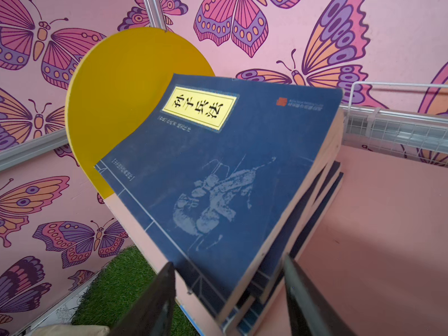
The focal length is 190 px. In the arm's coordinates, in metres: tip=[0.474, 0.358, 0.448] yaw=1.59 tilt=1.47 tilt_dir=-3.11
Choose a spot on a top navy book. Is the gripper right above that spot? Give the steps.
Top navy book: at (207, 173)
Going straight down, the gripper lands at: (227, 271)
Offset right in the picture ≈ -0.011 m
Offset up in the picture ≈ 0.055 m
Picture right, in the arm's axes = (cos(yaw), sin(yaw)) = (cos(1.59), sin(1.59)) = (-0.019, 1.000)
Picture up, in the arm's axes = (-sin(yaw), cos(yaw)) = (-1.000, -0.019)
Move = offset right * picture right + offset up * picture up = -0.011 * (-0.019, 1.000) + 0.055 * (-1.000, -0.019) = (-0.055, -0.012) m
Target = tip + move = (0.474, 0.358) + (-0.055, -0.012) = (0.419, 0.346) m
Distance to move = sqrt((-0.055)^2 + (-0.012)^2) = 0.056 m
Lined up (within 0.02 m)? 0.056 >= 0.02, so no
